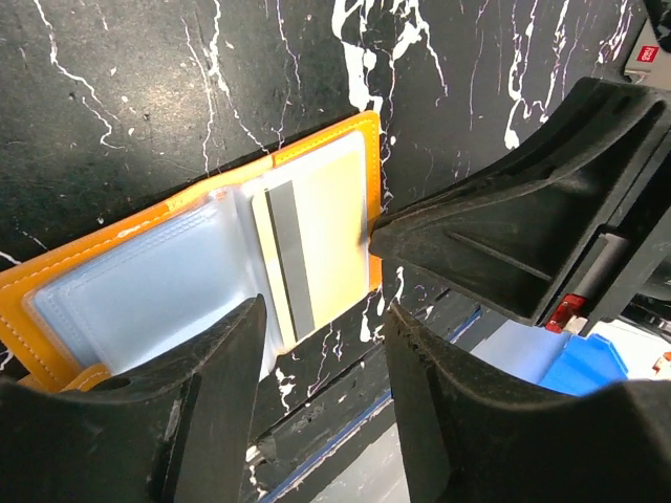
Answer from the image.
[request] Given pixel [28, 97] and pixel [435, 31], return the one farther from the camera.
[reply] Pixel [435, 31].
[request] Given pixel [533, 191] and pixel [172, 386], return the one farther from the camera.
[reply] Pixel [533, 191].
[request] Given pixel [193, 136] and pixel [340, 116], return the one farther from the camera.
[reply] Pixel [340, 116].
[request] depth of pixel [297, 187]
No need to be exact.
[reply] 16 centimetres.
